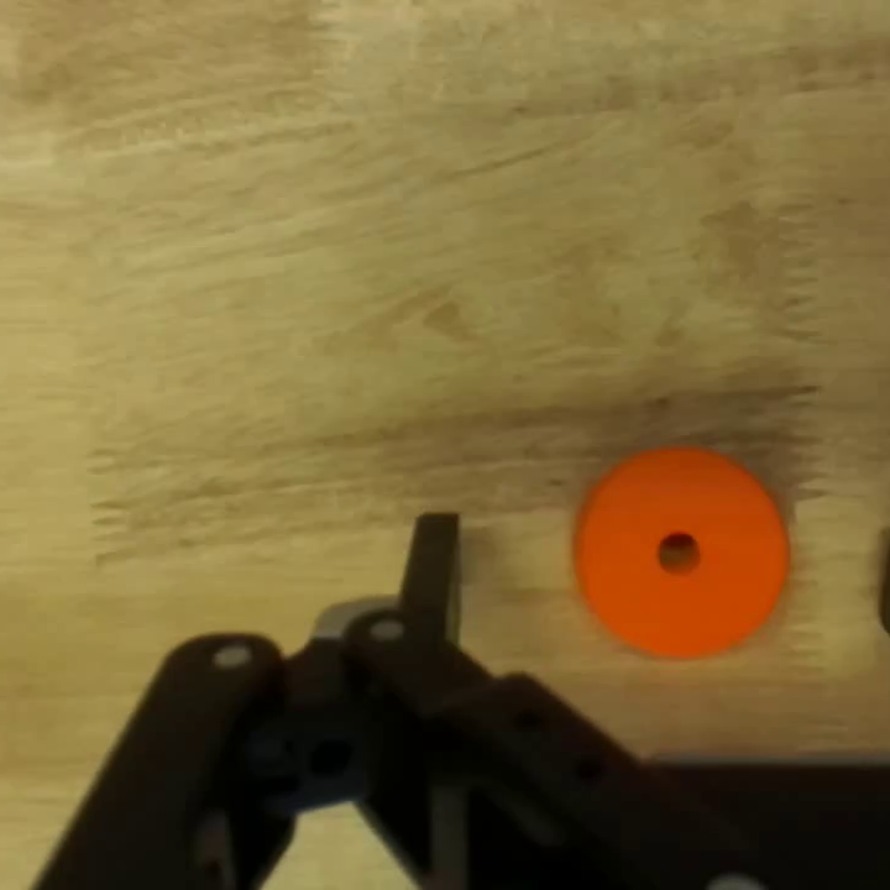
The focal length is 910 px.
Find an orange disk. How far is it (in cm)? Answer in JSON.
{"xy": [680, 542], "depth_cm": 16.2}
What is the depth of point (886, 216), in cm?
16.2
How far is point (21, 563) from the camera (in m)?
0.173
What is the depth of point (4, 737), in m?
0.175
